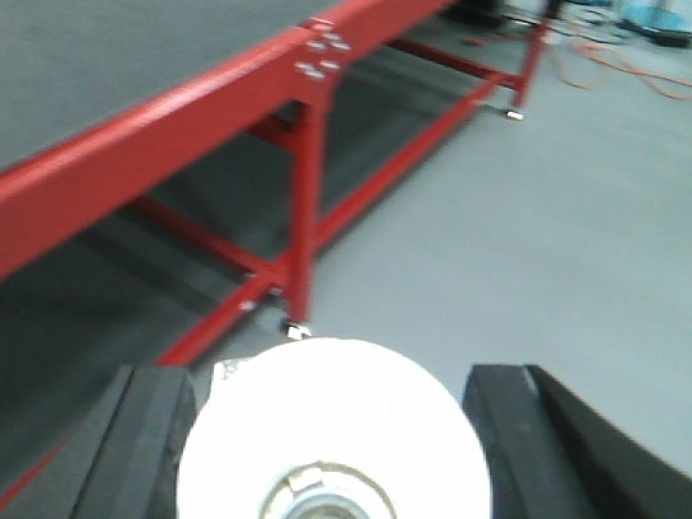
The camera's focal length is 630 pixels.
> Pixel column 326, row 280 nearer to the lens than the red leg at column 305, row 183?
No.
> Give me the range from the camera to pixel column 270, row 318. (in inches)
61.0 inches, roughly.
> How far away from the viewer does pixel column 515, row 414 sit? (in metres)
0.107 metres.
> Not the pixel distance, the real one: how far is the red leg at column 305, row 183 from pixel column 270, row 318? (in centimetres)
It comes to 49.4 centimetres.
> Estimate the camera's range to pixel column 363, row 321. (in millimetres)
Pixel column 363, row 321 sits about 1569 millimetres away.
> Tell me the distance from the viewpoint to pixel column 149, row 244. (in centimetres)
Depth: 171.0 centimetres.
